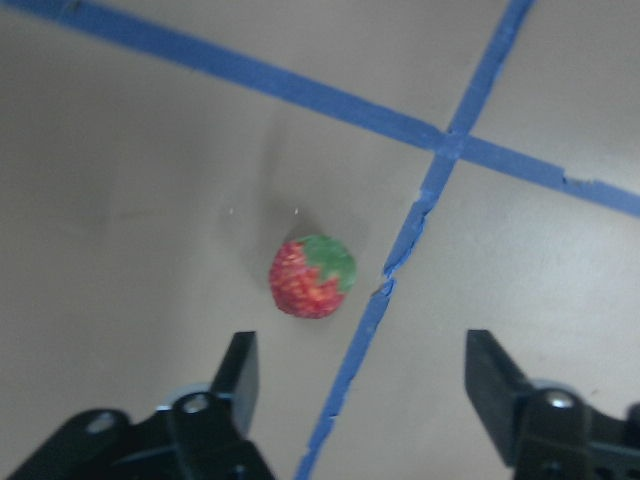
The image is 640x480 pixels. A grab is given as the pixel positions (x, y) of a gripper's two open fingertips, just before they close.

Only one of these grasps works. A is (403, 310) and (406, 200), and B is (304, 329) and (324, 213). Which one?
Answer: B

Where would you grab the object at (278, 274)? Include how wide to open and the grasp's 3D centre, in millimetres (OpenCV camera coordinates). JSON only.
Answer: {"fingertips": [[300, 345], [322, 191]], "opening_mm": 74, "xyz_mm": [-7, 15, 195]}

